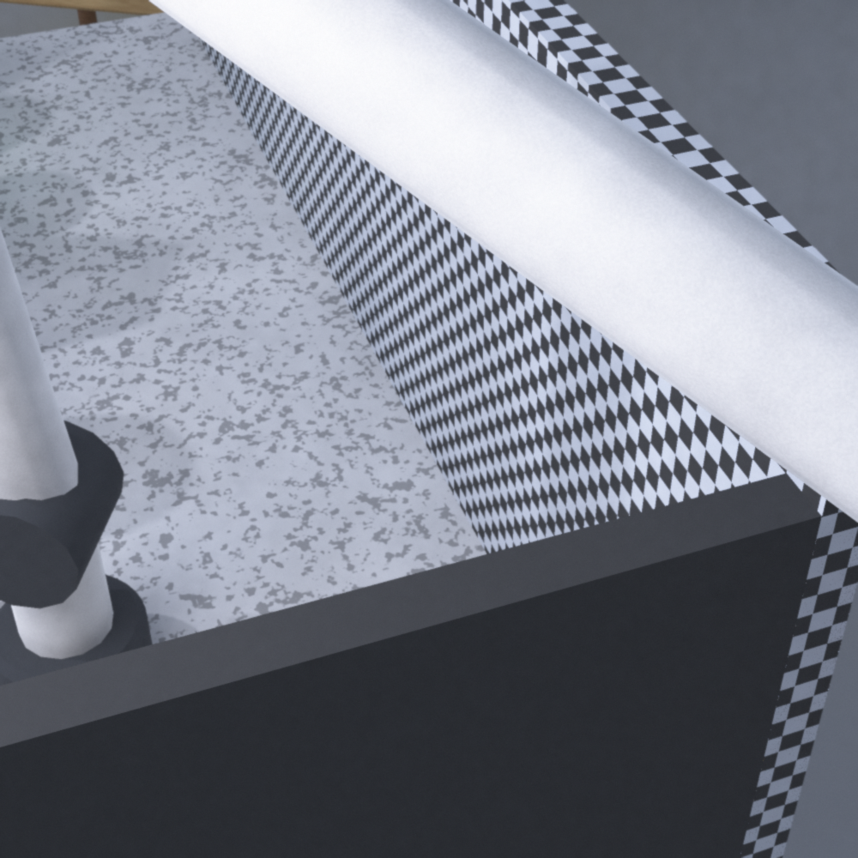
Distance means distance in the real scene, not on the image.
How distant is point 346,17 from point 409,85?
23 millimetres

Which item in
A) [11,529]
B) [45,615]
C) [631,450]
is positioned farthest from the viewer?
[45,615]

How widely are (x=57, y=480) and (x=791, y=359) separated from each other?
0.38m

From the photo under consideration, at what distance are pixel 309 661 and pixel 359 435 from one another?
1.498 feet

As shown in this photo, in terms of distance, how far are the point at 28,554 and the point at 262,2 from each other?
0.33 m

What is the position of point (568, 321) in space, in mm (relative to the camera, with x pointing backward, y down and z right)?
(-589, -43, 56)

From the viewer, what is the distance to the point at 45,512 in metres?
0.61

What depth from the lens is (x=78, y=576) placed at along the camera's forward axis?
0.62 meters

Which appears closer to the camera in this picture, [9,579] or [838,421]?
[838,421]

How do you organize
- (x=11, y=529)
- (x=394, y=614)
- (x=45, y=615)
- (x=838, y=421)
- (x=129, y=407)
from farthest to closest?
(x=129, y=407) → (x=45, y=615) → (x=11, y=529) → (x=394, y=614) → (x=838, y=421)

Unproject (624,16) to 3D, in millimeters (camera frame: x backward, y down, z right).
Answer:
(-2788, -777, 368)

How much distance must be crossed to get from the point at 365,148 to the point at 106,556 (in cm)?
46.2

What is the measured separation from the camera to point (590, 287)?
0.34 m

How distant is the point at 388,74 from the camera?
0.35m

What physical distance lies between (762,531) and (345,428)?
44.7 centimetres

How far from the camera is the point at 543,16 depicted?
0.56 metres

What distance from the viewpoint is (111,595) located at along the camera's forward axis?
70.6 cm

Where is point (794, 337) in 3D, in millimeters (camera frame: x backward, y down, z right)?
(-325, -20, 80)

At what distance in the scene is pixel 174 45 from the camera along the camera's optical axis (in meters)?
1.22

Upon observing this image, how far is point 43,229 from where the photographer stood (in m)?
1.01

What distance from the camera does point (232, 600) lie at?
75.1cm

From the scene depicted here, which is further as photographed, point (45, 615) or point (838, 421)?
point (45, 615)

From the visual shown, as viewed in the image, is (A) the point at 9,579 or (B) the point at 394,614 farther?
(A) the point at 9,579
